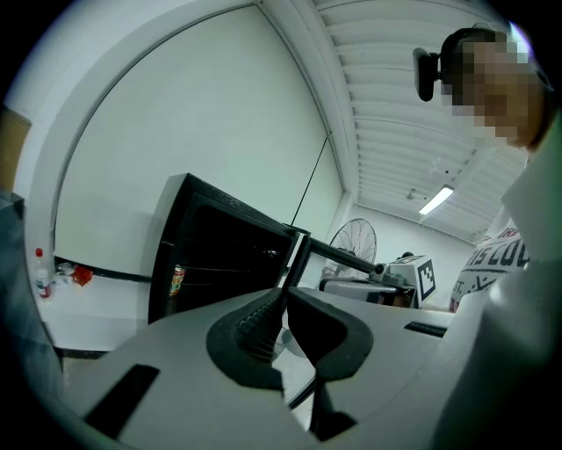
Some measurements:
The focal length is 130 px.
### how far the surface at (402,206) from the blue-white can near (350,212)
I'd need a view that shows the blue-white can, and this one doesn't.

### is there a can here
Yes.

